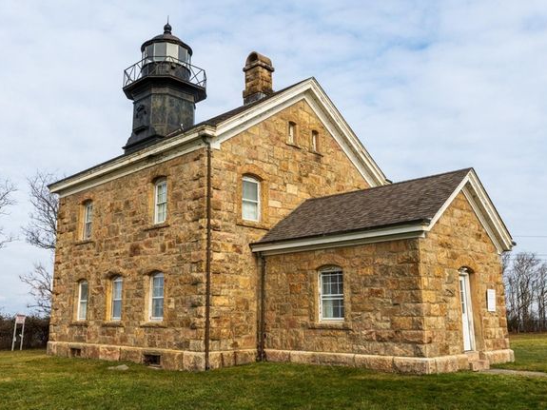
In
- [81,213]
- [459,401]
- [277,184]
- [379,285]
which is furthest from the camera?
[81,213]

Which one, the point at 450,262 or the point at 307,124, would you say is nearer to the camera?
the point at 450,262

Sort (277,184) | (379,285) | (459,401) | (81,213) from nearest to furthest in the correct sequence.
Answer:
1. (459,401)
2. (379,285)
3. (277,184)
4. (81,213)

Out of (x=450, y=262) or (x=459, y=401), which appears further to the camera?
(x=450, y=262)

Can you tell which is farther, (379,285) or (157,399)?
(379,285)

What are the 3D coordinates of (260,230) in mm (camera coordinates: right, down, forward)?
(-360, 695, 14566)

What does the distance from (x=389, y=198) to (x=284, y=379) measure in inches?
204

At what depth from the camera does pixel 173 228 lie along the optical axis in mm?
14242

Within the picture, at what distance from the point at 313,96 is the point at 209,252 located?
6.53 metres

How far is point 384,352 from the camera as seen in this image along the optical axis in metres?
11.2

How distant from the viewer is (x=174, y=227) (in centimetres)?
1421

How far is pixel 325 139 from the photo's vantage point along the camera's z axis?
17435 millimetres

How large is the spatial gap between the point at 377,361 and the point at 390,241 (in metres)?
2.55

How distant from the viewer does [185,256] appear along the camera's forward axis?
537 inches

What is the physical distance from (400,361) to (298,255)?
148 inches

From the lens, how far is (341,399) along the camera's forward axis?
337 inches

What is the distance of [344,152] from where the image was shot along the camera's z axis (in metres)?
18.1

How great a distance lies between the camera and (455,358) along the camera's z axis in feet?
36.5

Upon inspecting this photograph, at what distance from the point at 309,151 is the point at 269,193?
241cm

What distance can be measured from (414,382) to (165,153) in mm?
8959

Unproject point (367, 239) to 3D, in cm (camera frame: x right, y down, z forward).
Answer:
(208, 75, 1180)

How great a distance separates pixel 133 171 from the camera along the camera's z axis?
16143 mm

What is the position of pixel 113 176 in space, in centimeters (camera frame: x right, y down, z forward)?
(-499, -89, 1691)
